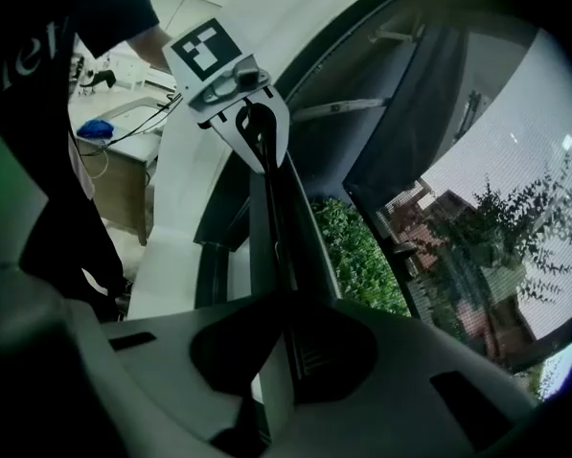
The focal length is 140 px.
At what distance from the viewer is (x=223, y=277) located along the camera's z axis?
0.734 metres

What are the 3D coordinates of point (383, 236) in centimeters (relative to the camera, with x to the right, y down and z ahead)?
(27.5, 2.2, 36.5)

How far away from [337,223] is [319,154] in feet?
1.009

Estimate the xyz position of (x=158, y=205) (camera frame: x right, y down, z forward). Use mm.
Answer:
(-584, -102, 530)

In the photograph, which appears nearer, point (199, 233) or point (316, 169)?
point (316, 169)

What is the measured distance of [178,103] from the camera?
25.5 cm

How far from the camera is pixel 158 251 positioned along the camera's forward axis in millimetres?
594

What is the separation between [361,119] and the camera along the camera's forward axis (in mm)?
363

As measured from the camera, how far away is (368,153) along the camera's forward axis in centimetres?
40.3

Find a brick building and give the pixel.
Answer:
(435, 217)

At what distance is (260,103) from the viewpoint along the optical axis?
0.456ft

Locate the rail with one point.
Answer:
(275, 205)

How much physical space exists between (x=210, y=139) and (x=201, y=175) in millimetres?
148

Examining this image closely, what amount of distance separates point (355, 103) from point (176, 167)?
0.610 m

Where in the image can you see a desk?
(122,125)

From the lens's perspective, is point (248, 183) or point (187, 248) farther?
point (187, 248)

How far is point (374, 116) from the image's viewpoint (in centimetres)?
34.3

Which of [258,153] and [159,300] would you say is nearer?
[258,153]

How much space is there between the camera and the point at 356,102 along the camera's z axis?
295 millimetres

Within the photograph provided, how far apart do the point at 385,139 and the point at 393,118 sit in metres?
0.069
